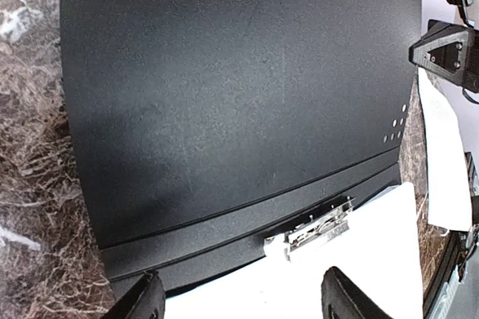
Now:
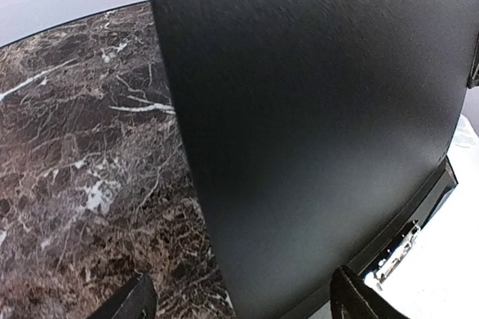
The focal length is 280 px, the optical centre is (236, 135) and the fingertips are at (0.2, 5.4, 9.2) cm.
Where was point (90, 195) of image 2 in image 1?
[6, 19]
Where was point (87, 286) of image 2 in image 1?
out of view
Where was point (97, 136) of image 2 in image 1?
out of view
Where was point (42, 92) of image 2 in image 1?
out of view
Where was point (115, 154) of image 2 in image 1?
out of view
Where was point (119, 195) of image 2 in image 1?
[36, 26]
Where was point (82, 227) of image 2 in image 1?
out of view
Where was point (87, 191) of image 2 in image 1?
[6, 15]
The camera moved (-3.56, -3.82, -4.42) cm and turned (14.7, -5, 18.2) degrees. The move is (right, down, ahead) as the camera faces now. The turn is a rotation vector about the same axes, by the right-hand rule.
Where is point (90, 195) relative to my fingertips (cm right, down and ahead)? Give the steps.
Match in image 1: (6, 19)
Lens distortion: too large to triangulate
Depth ≈ 19.7 cm
Right of the camera ≈ -11.6 cm
Down from the camera ≈ 4.7 cm
Offset = (right, down, depth) - fingertips = (-11.6, 4.7, 19.7) - (0.2, 5.4, 9.2) = (-11.8, -0.7, 10.5) cm
Would the fingertips close on that exact spot? no
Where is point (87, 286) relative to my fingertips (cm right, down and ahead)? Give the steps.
Match in image 1: out of view, so can't triangulate
Depth ≈ 15.6 cm
Right of the camera ≈ -10.4 cm
Down from the camera ≈ 10.5 cm
Offset = (right, down, depth) - fingertips = (-10.4, 10.5, 15.6) - (0.2, 5.4, 9.2) = (-10.6, 5.1, 6.4) cm
Would the fingertips close on that exact spot? no
